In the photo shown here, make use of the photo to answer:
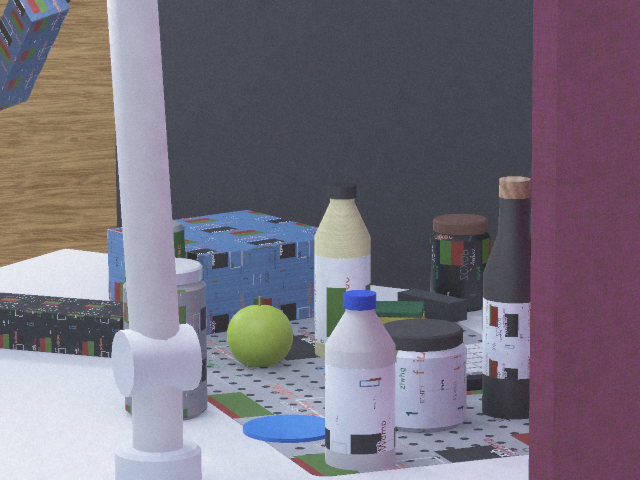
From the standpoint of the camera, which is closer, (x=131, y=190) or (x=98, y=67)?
(x=131, y=190)

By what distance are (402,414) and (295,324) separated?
482mm

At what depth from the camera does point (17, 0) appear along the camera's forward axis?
2.84 metres

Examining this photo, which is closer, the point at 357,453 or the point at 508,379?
the point at 357,453

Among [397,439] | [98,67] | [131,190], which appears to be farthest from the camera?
[98,67]

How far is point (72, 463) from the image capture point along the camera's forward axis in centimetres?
267.1

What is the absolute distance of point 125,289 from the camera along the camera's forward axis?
9.214 feet

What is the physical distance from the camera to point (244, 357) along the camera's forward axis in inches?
118.65

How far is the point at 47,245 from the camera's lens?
17.412 ft

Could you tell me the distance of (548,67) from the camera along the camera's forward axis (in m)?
2.13

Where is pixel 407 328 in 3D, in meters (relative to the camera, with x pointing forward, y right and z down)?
(2.786, 0.084, 0.085)

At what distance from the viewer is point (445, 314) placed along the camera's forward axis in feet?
10.61

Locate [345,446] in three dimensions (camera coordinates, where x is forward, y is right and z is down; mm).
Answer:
(2641, 23, 187)

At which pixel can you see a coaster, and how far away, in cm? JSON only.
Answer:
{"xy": [286, 428], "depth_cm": 277.4}

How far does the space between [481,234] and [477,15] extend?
310 mm

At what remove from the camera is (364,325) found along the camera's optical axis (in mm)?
2631

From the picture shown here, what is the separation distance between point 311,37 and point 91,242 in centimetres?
181.5

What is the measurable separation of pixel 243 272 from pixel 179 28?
0.57 meters
